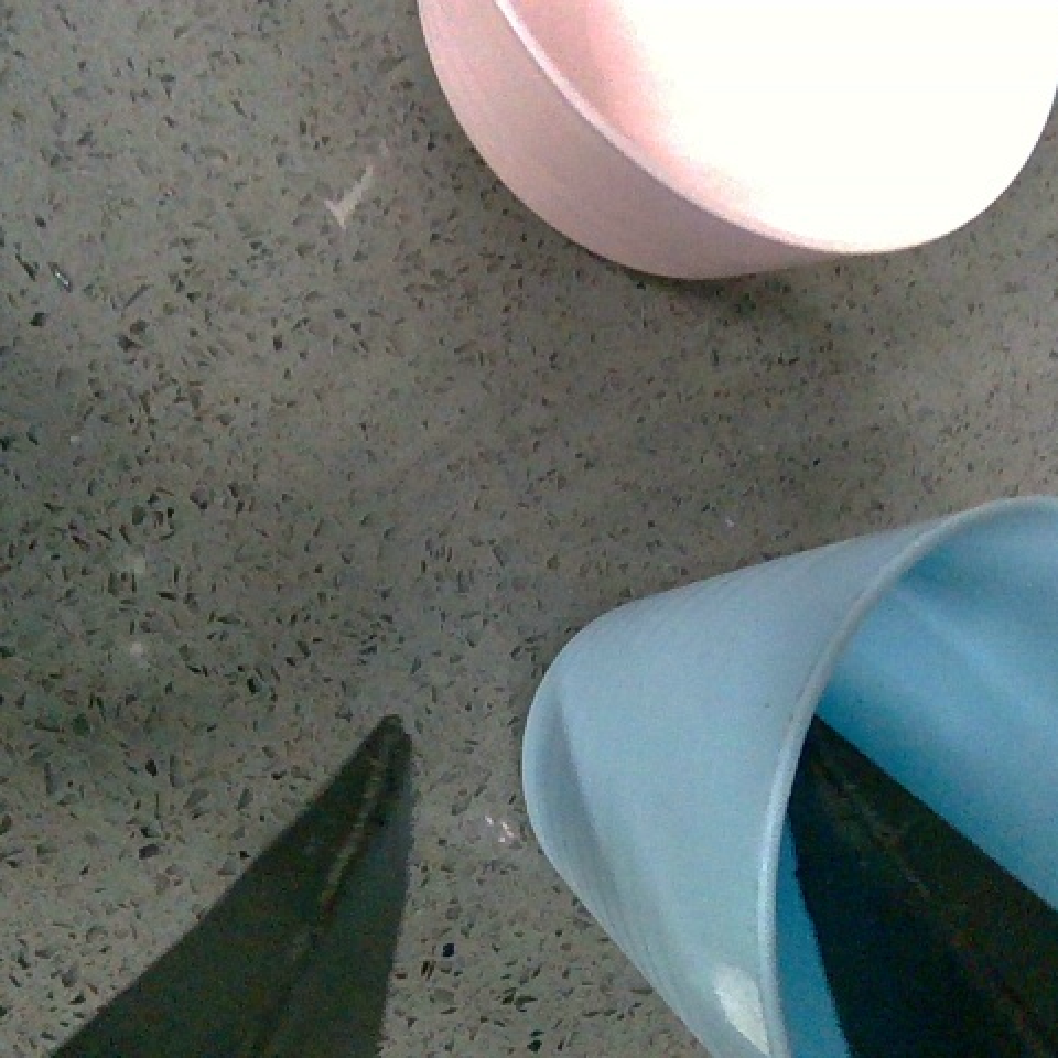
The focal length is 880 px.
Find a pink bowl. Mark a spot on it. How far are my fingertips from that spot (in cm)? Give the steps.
Where the fingertips would meet: pixel (596, 736), depth ≈ 10.0 cm
Pink bowl: pixel (748, 133), depth ≈ 17.9 cm
Ahead = object depth - fingertip depth = 17.9 - 10.0 = 7.9 cm
Right of the fingertips ≈ 3.7 cm
Down from the fingertips ≈ -10.6 cm
Total distance = sqrt(ahead^2 + right^2 + down^2) = sqrt(7.9^2 + 3.7^2 + (-10.6)^2) = 13.7 cm
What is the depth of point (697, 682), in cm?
9.5
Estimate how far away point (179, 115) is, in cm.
14.0
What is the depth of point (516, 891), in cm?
14.9
